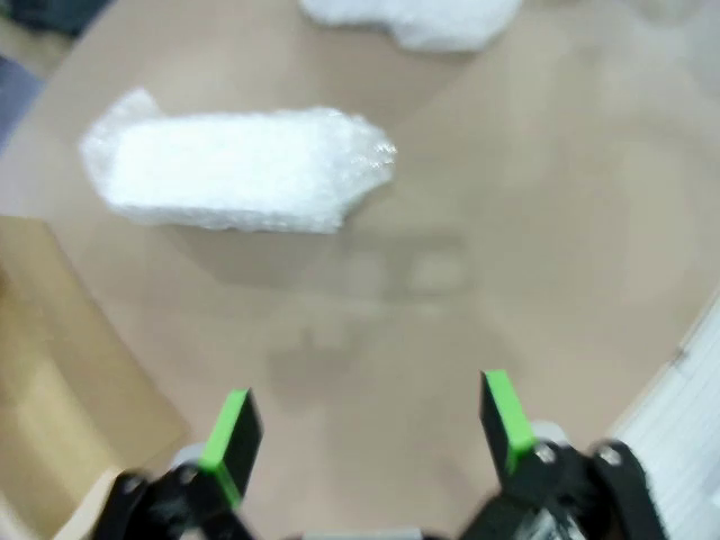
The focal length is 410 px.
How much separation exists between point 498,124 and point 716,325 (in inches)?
15.62

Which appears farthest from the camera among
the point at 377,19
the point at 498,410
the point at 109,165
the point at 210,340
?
the point at 210,340

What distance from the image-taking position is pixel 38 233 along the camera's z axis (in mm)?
279

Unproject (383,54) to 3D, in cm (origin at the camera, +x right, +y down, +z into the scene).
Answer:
(1.4, -16.1, 26.7)

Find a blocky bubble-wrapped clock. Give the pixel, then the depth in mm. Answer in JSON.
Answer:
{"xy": [237, 169], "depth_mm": 197}

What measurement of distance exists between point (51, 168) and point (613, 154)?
18.94 inches

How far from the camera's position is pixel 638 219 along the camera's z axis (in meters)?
0.250

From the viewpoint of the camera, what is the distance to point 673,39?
0.240 metres

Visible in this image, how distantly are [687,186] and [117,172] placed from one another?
1.320 ft

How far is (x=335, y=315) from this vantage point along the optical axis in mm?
273

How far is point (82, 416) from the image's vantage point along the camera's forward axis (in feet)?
0.658

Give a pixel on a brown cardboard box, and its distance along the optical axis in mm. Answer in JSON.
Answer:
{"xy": [56, 394], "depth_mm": 297}

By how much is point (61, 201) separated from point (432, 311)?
33.4 cm

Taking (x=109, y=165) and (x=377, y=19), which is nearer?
(x=109, y=165)

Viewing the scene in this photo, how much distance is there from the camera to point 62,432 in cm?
29.6

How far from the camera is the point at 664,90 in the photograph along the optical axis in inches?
9.59

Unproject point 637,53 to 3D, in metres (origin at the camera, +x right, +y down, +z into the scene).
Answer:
(0.225, -0.183, 0.245)

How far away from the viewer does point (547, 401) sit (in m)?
0.260
